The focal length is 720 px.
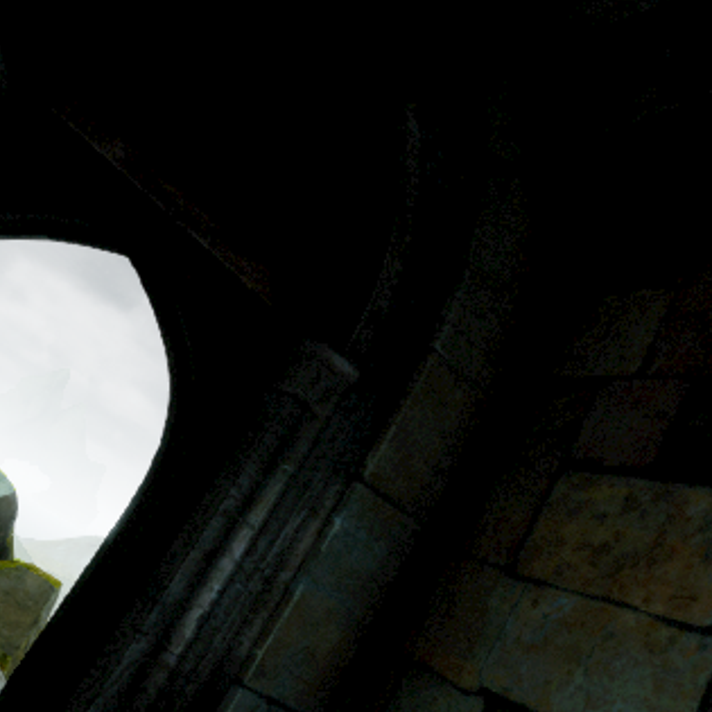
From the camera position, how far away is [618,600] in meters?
2.11

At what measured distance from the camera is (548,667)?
2.12 m

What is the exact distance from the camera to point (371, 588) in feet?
7.93

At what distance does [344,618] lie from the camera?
7.72 feet

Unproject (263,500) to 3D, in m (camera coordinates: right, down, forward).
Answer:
(-0.29, 0.49, 2.33)

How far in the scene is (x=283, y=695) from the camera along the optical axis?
2.21 metres

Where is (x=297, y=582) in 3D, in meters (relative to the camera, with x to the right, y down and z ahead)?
(-0.18, 0.75, 2.28)

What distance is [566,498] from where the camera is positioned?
8.34 ft

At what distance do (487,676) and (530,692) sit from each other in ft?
0.62

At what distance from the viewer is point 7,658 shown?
15.8 metres

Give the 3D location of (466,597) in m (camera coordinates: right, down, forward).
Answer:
(0.42, 0.91, 2.56)

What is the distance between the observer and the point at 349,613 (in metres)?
2.36

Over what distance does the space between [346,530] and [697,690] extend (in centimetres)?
116

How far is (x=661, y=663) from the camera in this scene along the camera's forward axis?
1.88m
